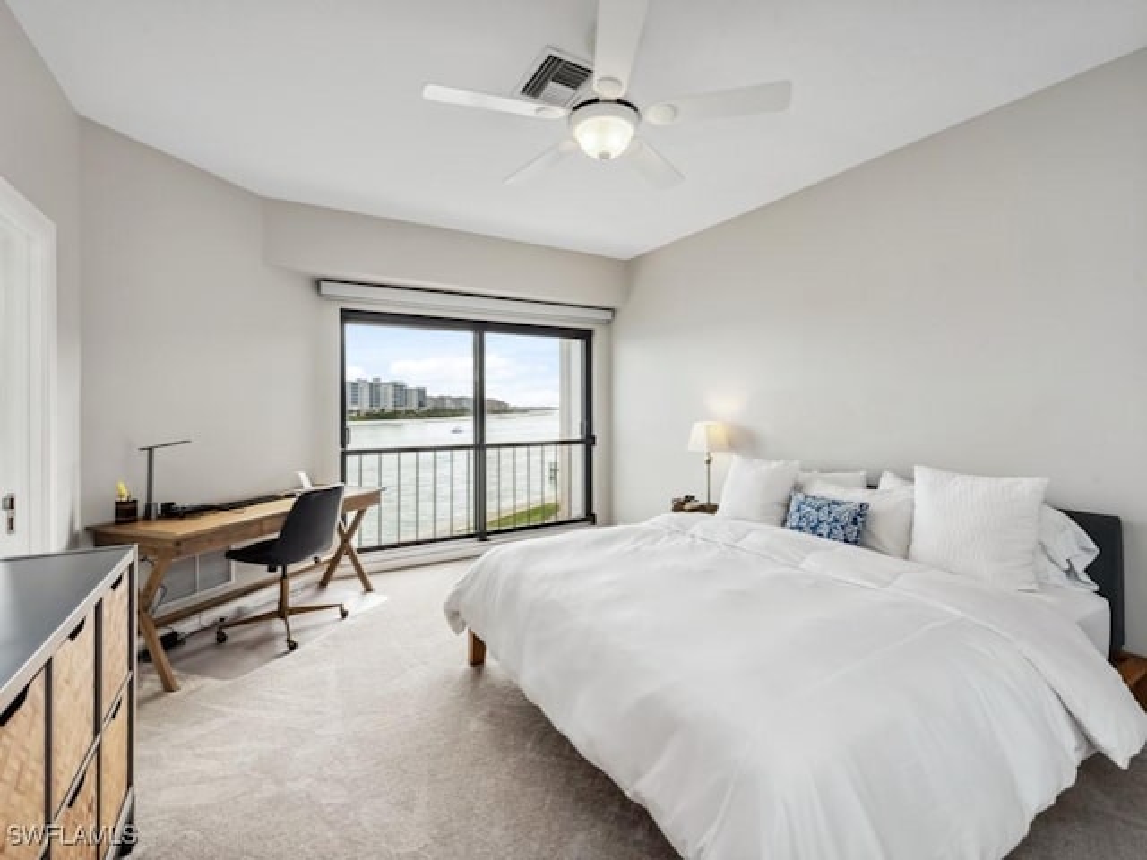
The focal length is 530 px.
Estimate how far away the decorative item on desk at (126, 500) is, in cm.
269.7
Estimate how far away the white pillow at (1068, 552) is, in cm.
216.4
